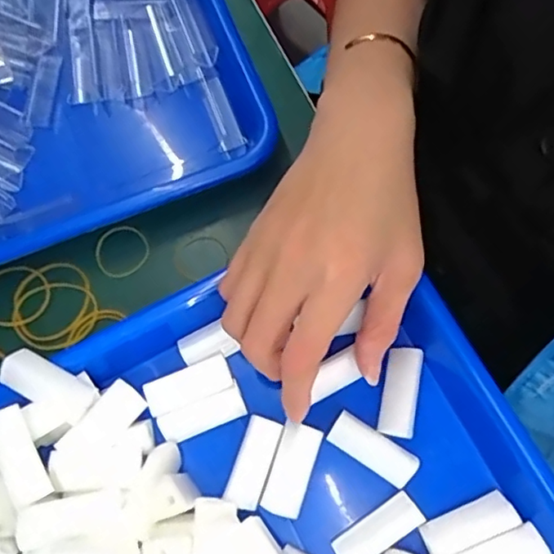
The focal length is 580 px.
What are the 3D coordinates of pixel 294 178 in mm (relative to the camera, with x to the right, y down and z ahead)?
(9, -49, 287)

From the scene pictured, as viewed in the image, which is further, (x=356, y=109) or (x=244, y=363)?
(x=244, y=363)

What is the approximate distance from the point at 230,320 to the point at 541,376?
0.18 meters

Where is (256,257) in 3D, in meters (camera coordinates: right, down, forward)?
(-0.010, -0.009, 0.284)

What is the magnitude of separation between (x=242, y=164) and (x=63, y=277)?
5.08 inches

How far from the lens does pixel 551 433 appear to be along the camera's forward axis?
0.37 metres

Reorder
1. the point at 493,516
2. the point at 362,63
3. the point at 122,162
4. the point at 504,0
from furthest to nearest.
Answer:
the point at 122,162, the point at 362,63, the point at 493,516, the point at 504,0

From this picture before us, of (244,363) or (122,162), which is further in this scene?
(122,162)

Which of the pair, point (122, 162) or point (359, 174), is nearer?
point (359, 174)

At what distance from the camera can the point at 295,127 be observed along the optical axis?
0.39 metres

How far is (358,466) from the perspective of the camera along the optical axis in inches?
11.85

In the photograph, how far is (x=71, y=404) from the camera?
29.7 cm

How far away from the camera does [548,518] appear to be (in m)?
0.29

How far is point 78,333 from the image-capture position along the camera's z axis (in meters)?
0.34

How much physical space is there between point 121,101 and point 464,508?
31.8 cm

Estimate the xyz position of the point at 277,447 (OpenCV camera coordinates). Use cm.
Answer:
(0.0, 8.9, 30.5)

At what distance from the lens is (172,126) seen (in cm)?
38.2

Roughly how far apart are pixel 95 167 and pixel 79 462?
0.591 ft

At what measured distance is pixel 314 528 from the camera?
0.29m

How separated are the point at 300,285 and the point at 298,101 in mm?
171

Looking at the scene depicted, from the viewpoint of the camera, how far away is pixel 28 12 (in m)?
0.39

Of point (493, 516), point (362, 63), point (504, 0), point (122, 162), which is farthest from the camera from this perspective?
point (122, 162)

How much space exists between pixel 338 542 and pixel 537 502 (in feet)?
0.33
